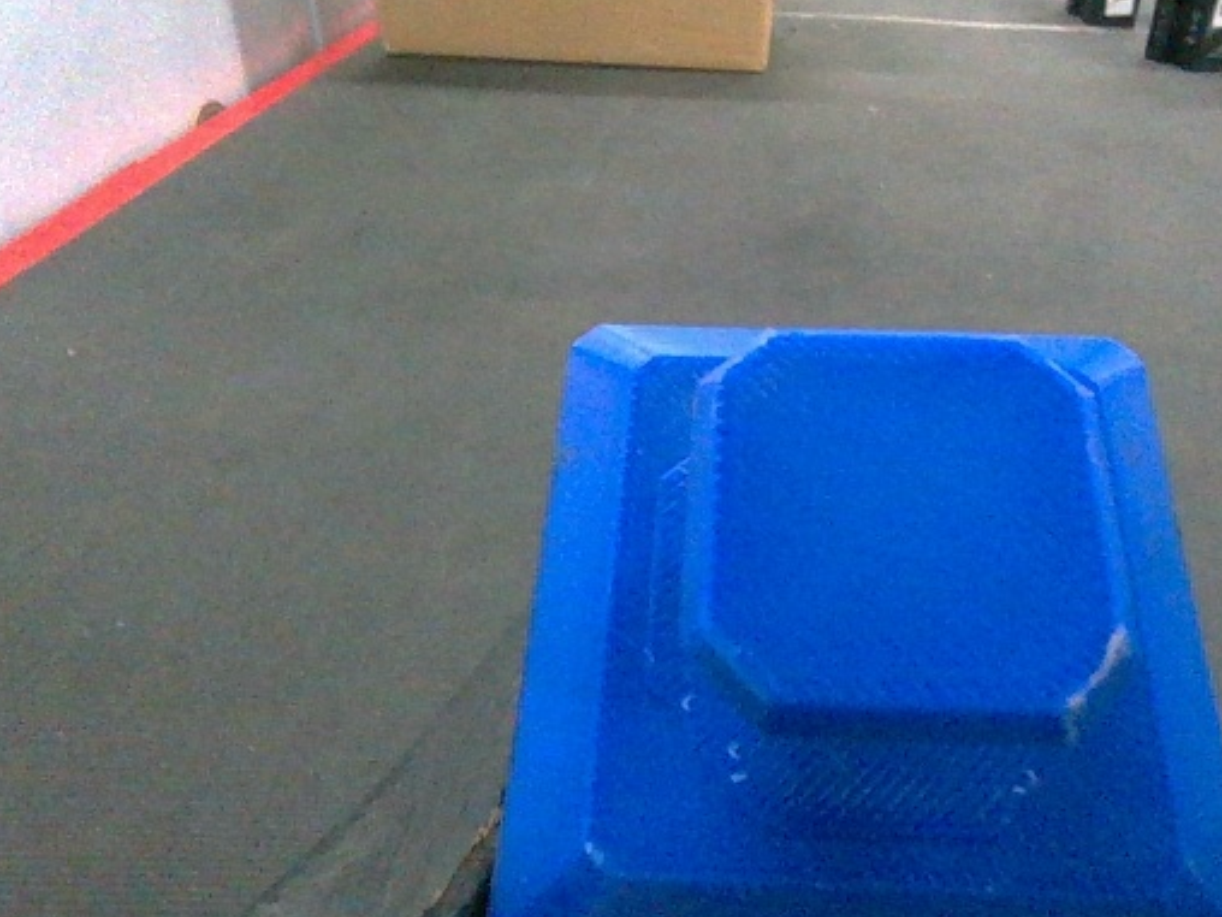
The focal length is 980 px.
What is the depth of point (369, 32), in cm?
125.7
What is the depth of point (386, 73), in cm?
109.7
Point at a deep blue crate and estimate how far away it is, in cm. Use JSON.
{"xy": [857, 561], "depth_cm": 6.3}
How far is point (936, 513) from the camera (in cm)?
6.5
